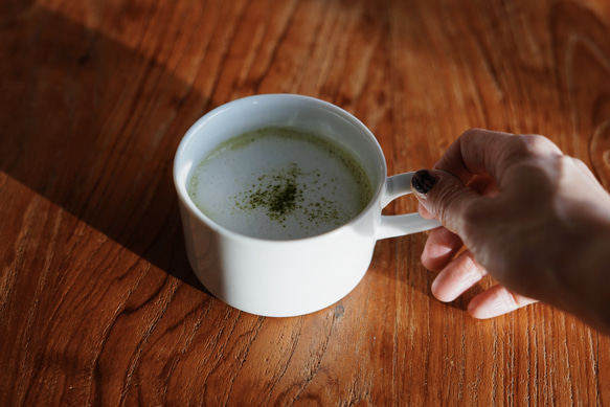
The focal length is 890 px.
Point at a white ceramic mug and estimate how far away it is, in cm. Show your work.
Pixel: (297, 257)
Opposite edges: (283, 94), (291, 314)
Size in pixels = √((291 - 283)² + (314 - 94)²) = 220 px
True size ≈ 9.8 cm
Distance from the camera = focal length · true size / size in pixels = 890 · 9.8 / 220 = 39.6 cm
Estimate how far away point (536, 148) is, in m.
0.371
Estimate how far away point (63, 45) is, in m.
0.531
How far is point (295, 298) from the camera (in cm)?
39.5
